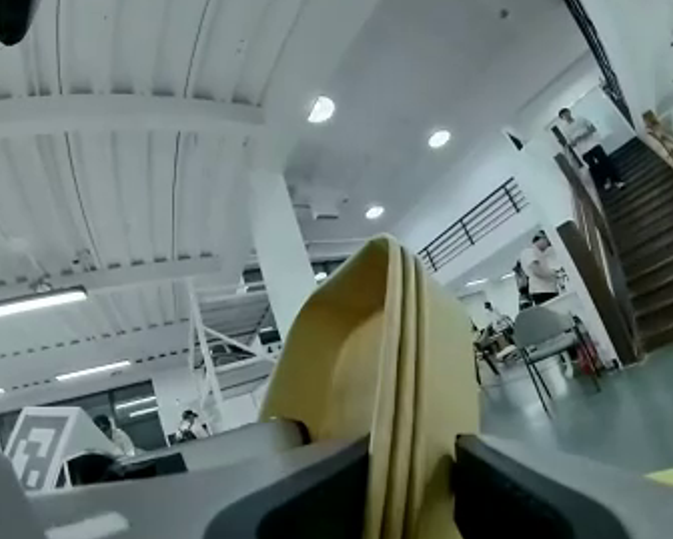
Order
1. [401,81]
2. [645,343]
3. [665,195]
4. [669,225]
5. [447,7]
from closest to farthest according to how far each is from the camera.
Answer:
1. [645,343]
2. [669,225]
3. [665,195]
4. [447,7]
5. [401,81]

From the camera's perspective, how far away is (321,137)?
6.07 m

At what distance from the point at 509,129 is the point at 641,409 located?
7.51 meters

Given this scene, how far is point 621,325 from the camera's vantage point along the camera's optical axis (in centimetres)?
160.4

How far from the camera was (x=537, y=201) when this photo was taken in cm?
224.1

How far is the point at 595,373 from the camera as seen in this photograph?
1.76 meters

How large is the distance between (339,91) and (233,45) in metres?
4.23

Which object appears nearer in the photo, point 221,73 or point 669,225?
point 221,73

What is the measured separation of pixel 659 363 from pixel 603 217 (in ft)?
8.58

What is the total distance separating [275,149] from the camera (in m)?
2.01

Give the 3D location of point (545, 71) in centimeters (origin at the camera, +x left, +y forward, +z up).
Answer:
(-422.8, 490.7, 449.6)

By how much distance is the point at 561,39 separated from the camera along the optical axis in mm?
4156

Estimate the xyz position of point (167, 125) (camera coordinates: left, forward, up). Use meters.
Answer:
(1.007, 1.665, 0.819)

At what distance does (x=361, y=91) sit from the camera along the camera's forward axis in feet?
17.24

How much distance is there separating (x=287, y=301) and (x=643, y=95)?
4.62 metres

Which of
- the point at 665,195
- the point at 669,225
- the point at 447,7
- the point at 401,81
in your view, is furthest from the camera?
the point at 401,81

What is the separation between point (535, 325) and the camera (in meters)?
1.80

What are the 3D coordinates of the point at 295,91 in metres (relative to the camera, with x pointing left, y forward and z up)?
(0.274, 1.675, 1.022)

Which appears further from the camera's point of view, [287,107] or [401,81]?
[401,81]

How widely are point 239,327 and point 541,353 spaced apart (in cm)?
243.7

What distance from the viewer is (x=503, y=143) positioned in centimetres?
624.8

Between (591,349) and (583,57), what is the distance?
261.90 inches

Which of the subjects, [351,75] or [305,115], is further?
[351,75]
